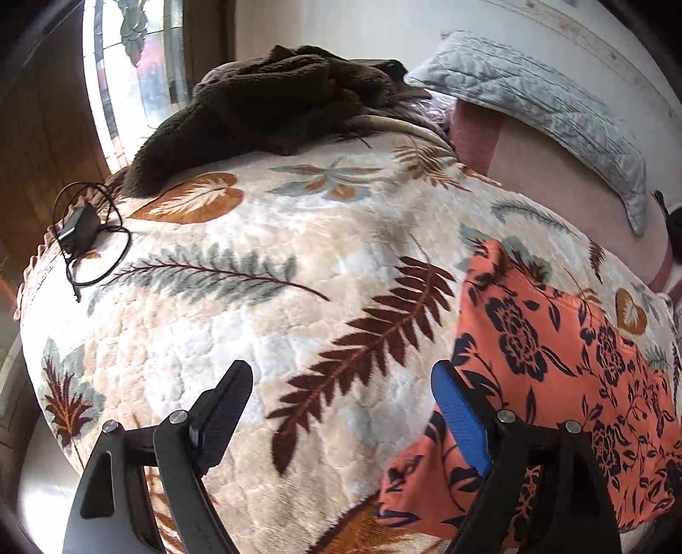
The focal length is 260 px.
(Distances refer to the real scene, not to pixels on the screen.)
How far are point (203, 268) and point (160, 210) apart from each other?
0.461 ft

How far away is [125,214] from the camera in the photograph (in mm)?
253

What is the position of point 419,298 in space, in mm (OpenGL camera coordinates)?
(68, -4, -217)

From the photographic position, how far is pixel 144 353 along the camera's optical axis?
15.5 cm

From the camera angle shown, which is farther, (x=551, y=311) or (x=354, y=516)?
(x=551, y=311)

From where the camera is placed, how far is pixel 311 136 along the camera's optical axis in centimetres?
37.9

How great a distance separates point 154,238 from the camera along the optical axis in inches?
9.00

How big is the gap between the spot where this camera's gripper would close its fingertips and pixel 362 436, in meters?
0.06

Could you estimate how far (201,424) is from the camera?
0.218ft

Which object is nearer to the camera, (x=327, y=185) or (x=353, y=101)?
(x=327, y=185)

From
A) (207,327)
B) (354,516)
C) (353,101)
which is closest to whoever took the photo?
(354,516)

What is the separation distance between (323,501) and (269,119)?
46.3 cm

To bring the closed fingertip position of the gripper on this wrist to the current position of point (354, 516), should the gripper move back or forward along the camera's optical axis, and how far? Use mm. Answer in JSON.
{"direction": "back", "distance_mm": 20}

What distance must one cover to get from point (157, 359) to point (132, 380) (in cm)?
2.9

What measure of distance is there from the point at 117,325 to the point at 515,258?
17.00 inches

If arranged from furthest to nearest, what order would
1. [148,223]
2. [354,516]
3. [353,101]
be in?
[353,101] → [148,223] → [354,516]

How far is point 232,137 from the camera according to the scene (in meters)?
0.32

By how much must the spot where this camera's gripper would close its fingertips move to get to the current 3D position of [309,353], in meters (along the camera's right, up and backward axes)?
(-0.020, -0.006, -0.041)

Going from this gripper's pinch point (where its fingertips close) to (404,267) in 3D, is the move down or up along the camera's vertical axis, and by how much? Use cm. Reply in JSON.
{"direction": "up", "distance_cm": 5.8}

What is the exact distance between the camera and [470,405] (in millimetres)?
78

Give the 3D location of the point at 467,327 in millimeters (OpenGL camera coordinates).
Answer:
(89, -24, -168)

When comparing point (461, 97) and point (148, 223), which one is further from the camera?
point (461, 97)

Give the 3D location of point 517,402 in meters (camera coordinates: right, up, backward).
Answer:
(0.123, -0.076, -0.139)

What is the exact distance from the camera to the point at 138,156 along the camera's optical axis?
0.24 m

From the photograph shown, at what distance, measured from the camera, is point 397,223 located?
0.854 ft

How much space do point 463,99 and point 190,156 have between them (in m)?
0.48
